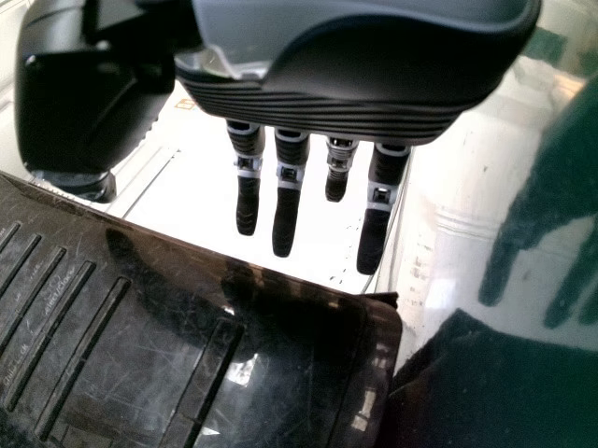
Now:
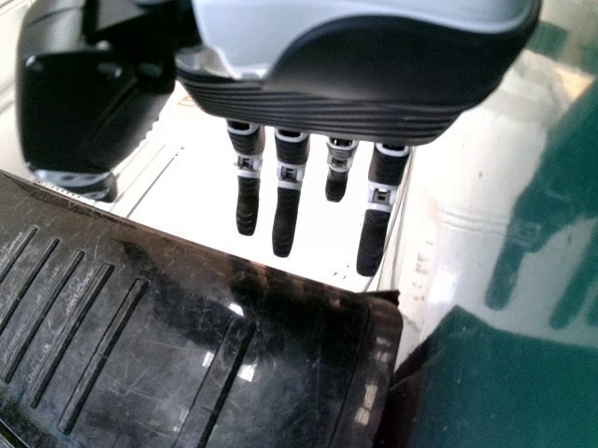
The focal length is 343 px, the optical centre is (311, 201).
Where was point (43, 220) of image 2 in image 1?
[26, 216]
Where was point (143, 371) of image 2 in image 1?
[123, 376]
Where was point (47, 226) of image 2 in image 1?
[30, 222]
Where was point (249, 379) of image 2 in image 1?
[236, 386]
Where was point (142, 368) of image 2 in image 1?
[122, 372]
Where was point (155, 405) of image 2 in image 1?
[134, 413]
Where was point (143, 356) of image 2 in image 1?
[123, 359]
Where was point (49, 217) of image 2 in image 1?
[33, 213]
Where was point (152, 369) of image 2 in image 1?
[132, 373]
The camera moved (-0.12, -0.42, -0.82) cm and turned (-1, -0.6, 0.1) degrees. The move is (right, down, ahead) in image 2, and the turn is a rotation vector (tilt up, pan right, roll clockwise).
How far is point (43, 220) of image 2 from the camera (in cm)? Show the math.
In image 1: (26, 216)
Lens distortion: too large to triangulate
Depth: about 13.3 cm
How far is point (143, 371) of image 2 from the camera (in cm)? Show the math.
In image 1: (123, 376)
Lens distortion: too large to triangulate
Depth: about 9.5 cm
